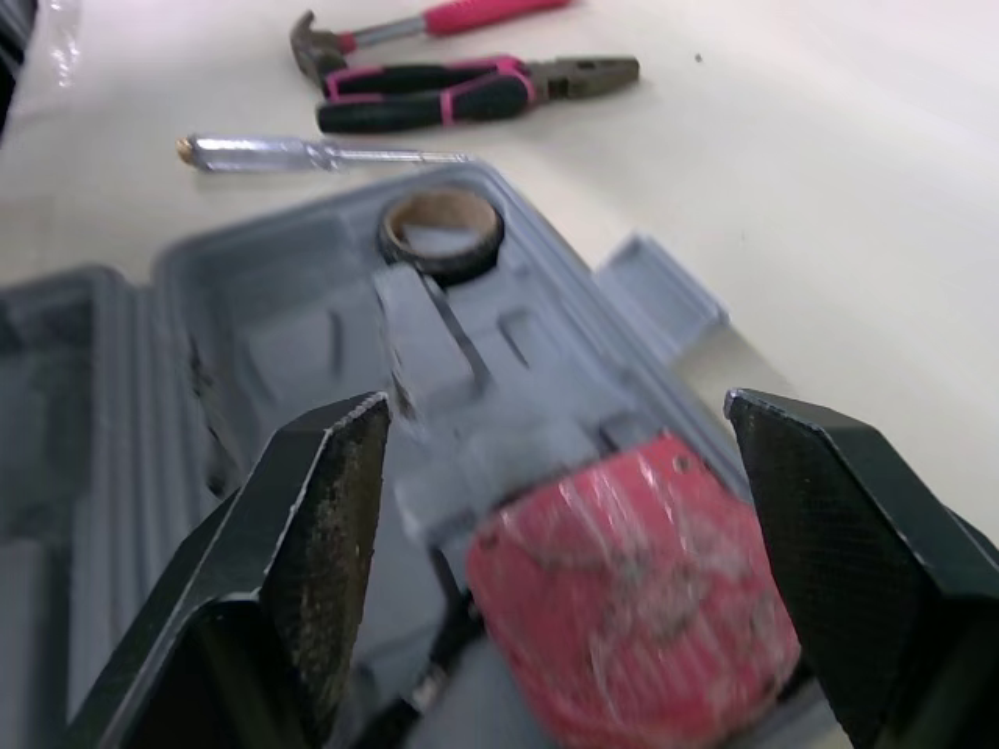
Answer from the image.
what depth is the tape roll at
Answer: About 21.9 cm
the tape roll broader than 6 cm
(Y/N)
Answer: N
